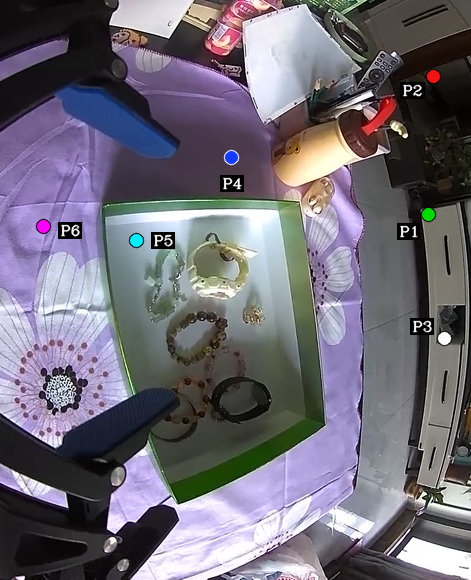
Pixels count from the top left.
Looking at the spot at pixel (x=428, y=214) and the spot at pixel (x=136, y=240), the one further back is the spot at pixel (x=428, y=214).
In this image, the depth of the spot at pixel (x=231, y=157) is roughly 33.0 centimeters.
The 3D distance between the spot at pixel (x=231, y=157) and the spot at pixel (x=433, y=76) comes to 307.8 centimeters.
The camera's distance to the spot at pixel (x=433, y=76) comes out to 167.9 centimeters.
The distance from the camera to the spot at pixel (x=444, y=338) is 141.1 centimeters.
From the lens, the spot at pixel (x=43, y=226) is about 22.0 centimeters away.
